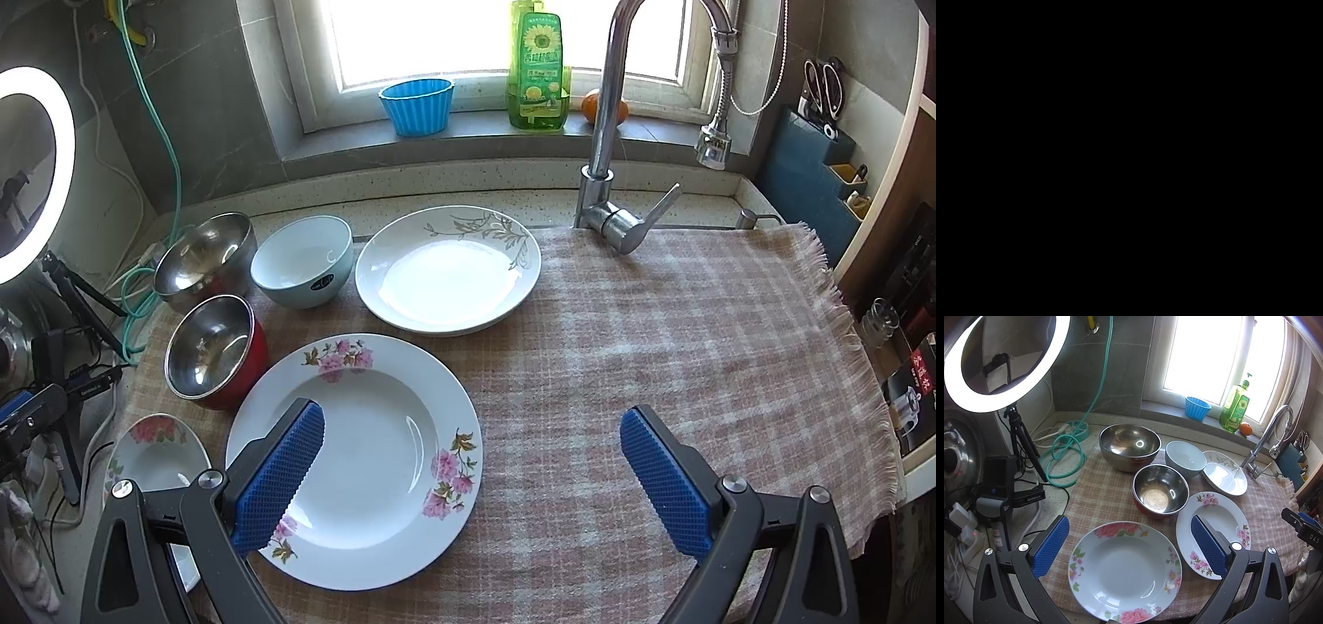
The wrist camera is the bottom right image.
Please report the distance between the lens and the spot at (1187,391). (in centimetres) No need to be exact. It's 55 centimetres away.
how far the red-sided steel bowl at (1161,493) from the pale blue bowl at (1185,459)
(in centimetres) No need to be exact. Somewhere around 13 centimetres.
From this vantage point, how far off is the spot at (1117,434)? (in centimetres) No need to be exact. Approximately 36 centimetres.
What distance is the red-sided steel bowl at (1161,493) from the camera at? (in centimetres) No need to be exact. Around 30 centimetres.
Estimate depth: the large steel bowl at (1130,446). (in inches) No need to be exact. Roughly 14 inches from the viewpoint.
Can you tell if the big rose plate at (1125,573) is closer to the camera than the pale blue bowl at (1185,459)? Yes
